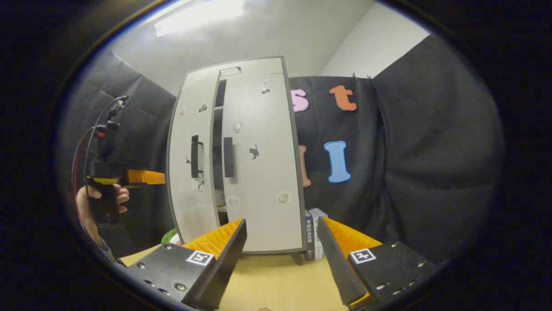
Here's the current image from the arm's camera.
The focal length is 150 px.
Find the distance between point (369, 97) and the camera. I need it in millimeters.
Answer: 949 mm
Range to point (345, 75)? I need it in millimeters.
Answer: 1417 mm
Please identify which of point (323, 193) and point (173, 126) is nearest the camera.
Answer: point (173, 126)
Estimate how far from the lens point (322, 236) is. I need it in millimeters.
Answer: 120 mm
